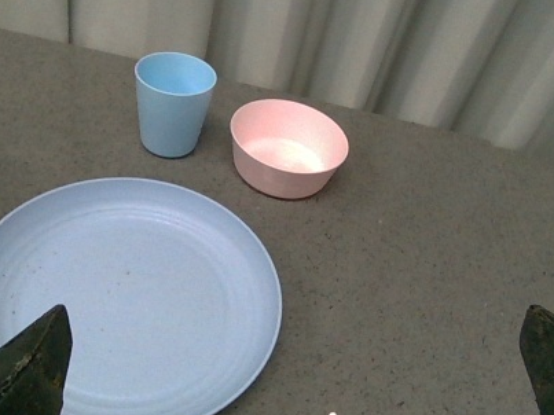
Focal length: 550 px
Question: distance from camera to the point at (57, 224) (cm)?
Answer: 43.3

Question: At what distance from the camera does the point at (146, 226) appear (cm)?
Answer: 46.1

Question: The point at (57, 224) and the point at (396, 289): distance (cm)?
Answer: 29.1

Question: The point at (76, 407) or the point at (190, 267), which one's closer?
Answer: point at (76, 407)

